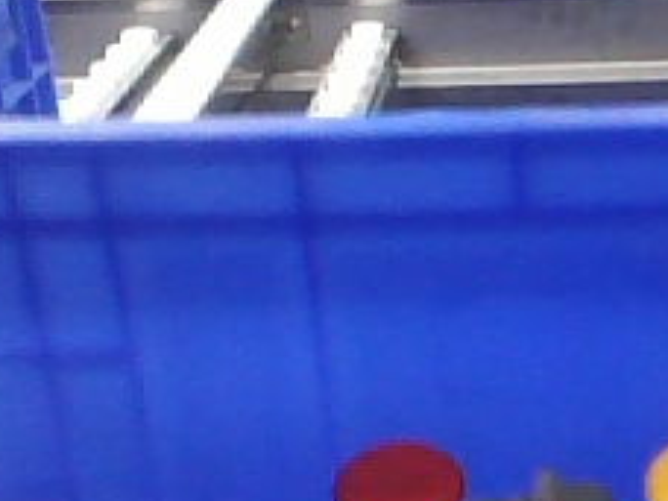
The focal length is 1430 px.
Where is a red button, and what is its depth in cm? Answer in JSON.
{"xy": [396, 487], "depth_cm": 40.8}
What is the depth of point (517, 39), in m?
1.059
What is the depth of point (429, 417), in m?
0.474
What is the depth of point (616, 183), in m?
0.437
